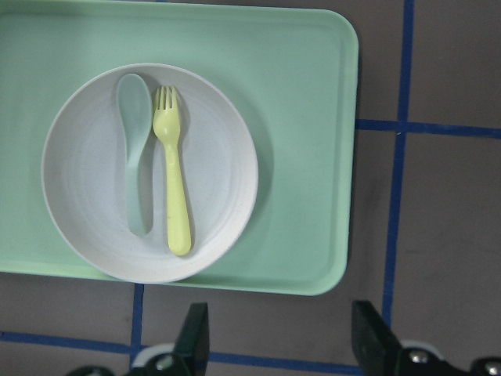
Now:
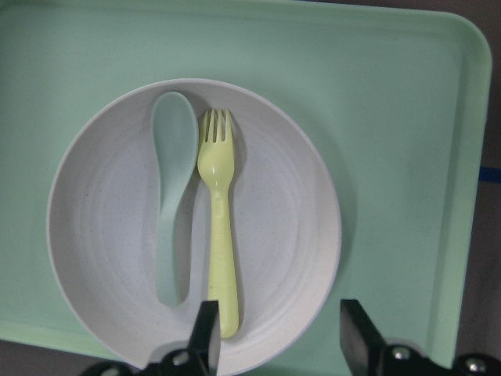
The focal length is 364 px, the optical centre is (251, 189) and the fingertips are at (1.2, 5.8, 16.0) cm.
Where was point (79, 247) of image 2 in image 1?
[67, 195]
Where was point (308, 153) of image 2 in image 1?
[233, 115]
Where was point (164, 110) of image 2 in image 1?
[126, 88]
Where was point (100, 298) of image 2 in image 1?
[85, 233]
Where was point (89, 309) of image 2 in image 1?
[78, 241]
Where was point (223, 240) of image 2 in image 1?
[176, 182]
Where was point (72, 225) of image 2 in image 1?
[61, 179]
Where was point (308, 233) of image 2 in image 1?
[238, 174]
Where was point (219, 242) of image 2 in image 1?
[172, 184]
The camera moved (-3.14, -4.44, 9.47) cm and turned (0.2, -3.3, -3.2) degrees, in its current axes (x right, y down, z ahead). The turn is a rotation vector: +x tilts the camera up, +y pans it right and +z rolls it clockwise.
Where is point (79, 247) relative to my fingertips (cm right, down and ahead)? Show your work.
Same point in image 1: (67, 195)
Lens distortion: small
With the camera's turn undone = (67, 195) rotated by (-0.2, 3.3, 3.2) degrees = (93, 187)
Parallax in y = 187 − 247 = -60 px
Pixels from centre = 187 − 189 = -2 px
Depth = (focal length × move down − pixels from centre × move ahead) / parallax = (364 × (-4.44) − (-2) × 9.47) / (-60) = (-1616.16 − (-18.94)) / (-60) = -1597.22 / (-60) = 26.6 cm
Right of the camera = (x − centre x) × depth / focal length = (79 − 251) × 26.6 / 364 = -12.6 cm
Down from the camera = (y − centre y) × depth / focal length = (247 − 189) × 26.6 / 364 = 4.2 cm
Offset = (right, down, depth) − fingertips = (-12.6, 4.2, 26.6) − (1.2, 5.8, 16.0) = (-13.8, -1.6, 10.6) cm
Between the fingers? no
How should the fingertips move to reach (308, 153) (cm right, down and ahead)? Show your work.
Same point in image 1: (233, 115)
Lens distortion: small
With the camera's turn undone = (233, 115) rotated by (-0.2, 3.3, 3.2) degrees = (258, 116)
Parallax in x = 258 − 308 = -50 px
Pixels from centre = 258 − 251 = 7 px
Depth = (focal length × move right − pixels from centre × move ahead) / parallax = (364 × (-3.14) − 7 × 9.47) / (-50) = (-1142.96 − 66.29) / (-50) = -1209.25 / (-50) = 24.2 cm
Right of the camera = (x − centre x) × depth / focal length = (308 − 251) × 24.2 / 364 = 3.8 cm
Down from the camera = (y − centre y) × depth / focal length = (153 − 189) × 24.2 / 364 = -2.4 cm
Offset = (right, down, depth) − fingertips = (3.8, -2.4, 24.2) − (1.2, 5.8, 16.0) = (2.6, -8.2, 8.2) cm
Between the fingers? no
